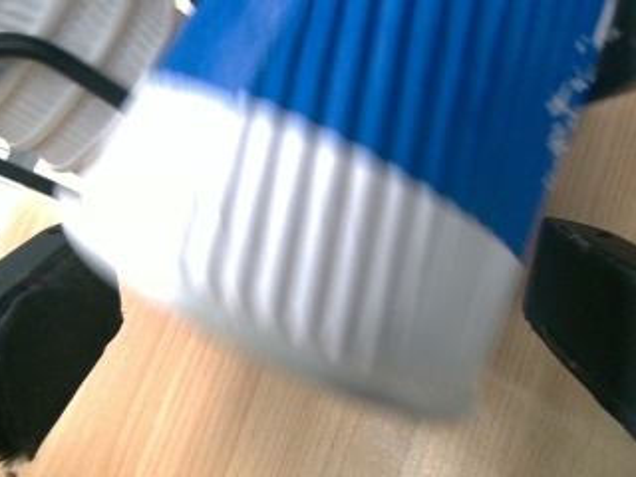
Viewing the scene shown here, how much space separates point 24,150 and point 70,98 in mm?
31

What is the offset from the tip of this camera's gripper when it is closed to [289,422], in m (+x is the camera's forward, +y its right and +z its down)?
(0.046, -0.014, 0.066)

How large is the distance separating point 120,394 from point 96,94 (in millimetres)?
168

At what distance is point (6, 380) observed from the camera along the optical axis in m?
0.060

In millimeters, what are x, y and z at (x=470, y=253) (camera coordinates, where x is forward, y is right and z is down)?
(62, 21, 2)

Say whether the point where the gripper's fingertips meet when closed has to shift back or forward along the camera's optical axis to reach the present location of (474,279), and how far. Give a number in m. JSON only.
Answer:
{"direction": "back", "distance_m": 0.048}

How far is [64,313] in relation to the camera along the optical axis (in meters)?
0.073

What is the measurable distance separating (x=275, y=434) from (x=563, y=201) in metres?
0.126

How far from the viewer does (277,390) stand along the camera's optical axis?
167 mm

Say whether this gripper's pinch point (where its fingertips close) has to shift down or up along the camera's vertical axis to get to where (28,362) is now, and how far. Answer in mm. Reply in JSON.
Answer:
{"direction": "down", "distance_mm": 17}

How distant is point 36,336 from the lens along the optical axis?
0.217 feet

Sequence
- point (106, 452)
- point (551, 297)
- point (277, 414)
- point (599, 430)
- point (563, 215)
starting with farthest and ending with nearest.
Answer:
point (106, 452) → point (277, 414) → point (563, 215) → point (599, 430) → point (551, 297)

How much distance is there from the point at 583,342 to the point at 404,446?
7.4 cm

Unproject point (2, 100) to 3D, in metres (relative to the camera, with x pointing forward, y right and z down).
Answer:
(0.119, -0.091, -0.040)

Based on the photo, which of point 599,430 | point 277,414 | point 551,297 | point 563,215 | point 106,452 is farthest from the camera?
point 106,452

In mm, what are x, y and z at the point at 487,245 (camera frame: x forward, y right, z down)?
(63, 24, 1)

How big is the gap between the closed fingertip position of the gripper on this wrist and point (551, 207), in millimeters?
71

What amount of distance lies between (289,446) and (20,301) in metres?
0.118

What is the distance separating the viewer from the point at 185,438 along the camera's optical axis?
0.608 ft

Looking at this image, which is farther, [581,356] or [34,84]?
[34,84]

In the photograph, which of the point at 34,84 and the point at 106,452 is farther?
the point at 106,452

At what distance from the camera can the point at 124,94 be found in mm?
124

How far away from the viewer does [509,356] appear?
125 millimetres

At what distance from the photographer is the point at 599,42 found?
0.064 meters

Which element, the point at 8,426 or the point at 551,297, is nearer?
the point at 8,426

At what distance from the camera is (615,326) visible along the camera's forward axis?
0.070 meters

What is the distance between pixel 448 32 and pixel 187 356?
18.7cm
